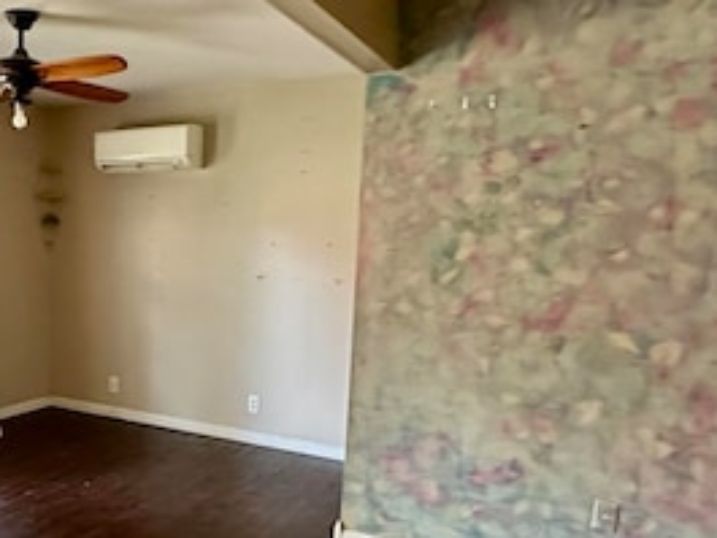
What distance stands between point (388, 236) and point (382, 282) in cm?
21

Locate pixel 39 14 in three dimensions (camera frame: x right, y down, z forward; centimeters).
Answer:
(-145, -115, 307)

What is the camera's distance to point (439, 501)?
130 inches

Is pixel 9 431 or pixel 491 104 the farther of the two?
pixel 9 431

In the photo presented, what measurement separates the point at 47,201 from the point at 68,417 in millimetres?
1787

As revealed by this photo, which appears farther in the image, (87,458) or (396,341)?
(87,458)

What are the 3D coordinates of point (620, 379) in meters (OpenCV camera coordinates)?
(0.94, 0.44, 3.09)

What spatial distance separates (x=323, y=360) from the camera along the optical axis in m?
4.88

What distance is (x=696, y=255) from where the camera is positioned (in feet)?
9.90

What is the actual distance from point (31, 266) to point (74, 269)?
354mm

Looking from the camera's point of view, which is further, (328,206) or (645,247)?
(328,206)

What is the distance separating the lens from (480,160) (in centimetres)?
323

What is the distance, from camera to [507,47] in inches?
126

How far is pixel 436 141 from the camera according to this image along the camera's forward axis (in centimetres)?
329

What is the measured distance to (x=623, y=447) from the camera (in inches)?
122

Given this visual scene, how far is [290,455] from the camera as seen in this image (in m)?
4.85

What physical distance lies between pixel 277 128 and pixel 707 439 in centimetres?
306

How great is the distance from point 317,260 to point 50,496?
228cm

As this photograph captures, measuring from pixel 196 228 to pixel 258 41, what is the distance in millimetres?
1709

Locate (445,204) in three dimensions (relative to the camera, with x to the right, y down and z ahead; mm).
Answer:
(314, -264, 3277)

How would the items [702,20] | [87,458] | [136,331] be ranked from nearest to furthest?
[702,20] → [87,458] → [136,331]

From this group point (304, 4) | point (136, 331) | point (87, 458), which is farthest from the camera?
point (136, 331)

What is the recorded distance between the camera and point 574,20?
3134 millimetres
